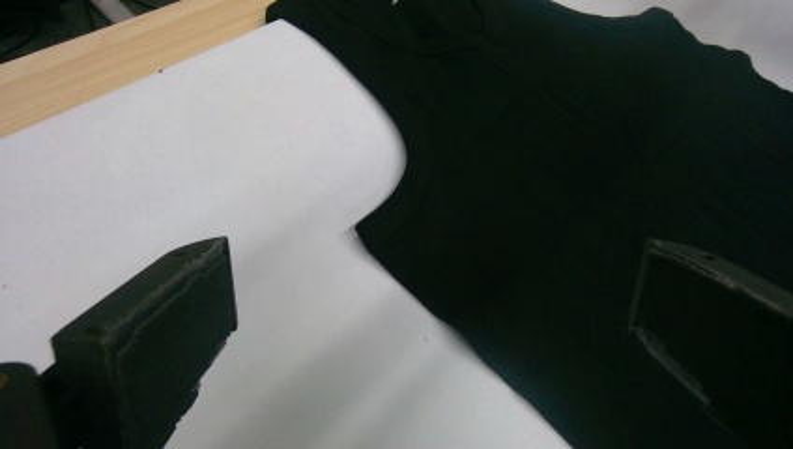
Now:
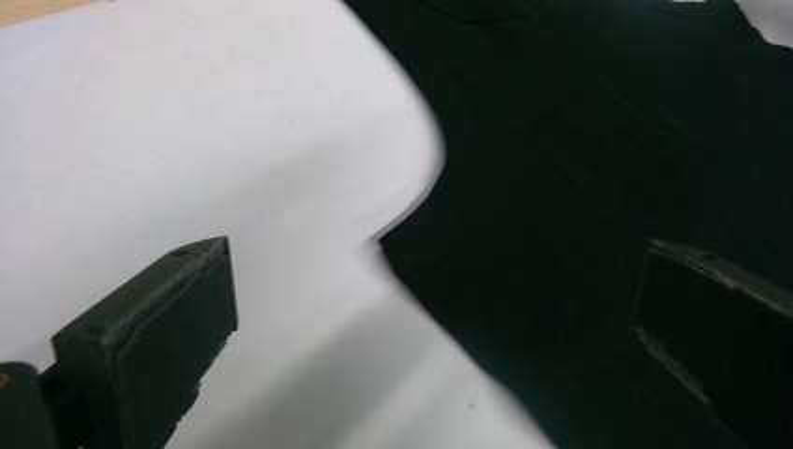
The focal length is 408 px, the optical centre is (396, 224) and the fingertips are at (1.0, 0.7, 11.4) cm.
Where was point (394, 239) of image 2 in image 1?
[365, 227]
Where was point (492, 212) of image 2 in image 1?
[442, 202]
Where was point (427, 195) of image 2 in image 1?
[391, 193]
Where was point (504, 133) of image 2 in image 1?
[453, 142]
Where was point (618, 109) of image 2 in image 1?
[553, 115]
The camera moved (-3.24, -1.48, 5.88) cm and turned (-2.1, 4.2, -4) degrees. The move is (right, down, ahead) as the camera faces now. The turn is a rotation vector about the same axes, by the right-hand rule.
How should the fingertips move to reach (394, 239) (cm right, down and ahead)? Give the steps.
Same point in image 1: (365, 227)
Lens distortion: small
Without the rotation = (365, 227) rotated by (2.1, -4.2, 4) degrees = (335, 209)
Shift in x = 335 − 394 = -59 px
Pixels from centre = 335 − 396 = -61 px
Depth = (focal length × move right − pixels from centre × move ahead) ÷ shift = (408 × (-3.24) − (-61) × 5.88) ÷ (-59) = (-1321.92 − (-358.68)) ÷ (-59) = -963.24 ÷ (-59) = 16.3 cm
Right of the camera = (x − centre x) × depth ÷ focal length = (394 − 396) × 16.3 ÷ 408 = -0.1 cm
Down from the camera = (y − centre y) × depth ÷ focal length = (239 − 224) × 16.3 ÷ 408 = 0.6 cm
Offset = (right, down, depth) − fingertips = (-0.1, 0.6, 16.3) − (1.0, 0.7, 11.4) = (-1.1, -0.1, 4.9) cm
If I closed now, would that point be between the fingertips? no
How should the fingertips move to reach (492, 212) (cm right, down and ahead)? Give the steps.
Same point in image 1: (442, 202)
Lens distortion: small
Without the rotation = (442, 202) rotated by (2.1, -4.2, 4) degrees = (414, 189)
Shift in x = 414 − 492 = -78 px
Pixels from centre = 414 − 396 = 18 px
Depth = (focal length × move right − pixels from centre × move ahead) ÷ shift = (408 × (-3.24) − 18 × 5.88) ÷ (-78) = (-1321.92 − 105.84) ÷ (-78) = -1427.76 ÷ (-78) = 18.3 cm
Right of the camera = (x − centre x) × depth ÷ focal length = (492 − 396) × 18.3 ÷ 408 = 4.3 cm
Down from the camera = (y − centre y) × depth ÷ focal length = (212 − 224) × 18.3 ÷ 408 = -0.5 cm
Offset = (right, down, depth) − fingertips = (4.3, -0.5, 18.3) − (1.0, 0.7, 11.4) = (3.3, -1.2, 6.9) cm
If I closed now, would that point be between the fingertips? no
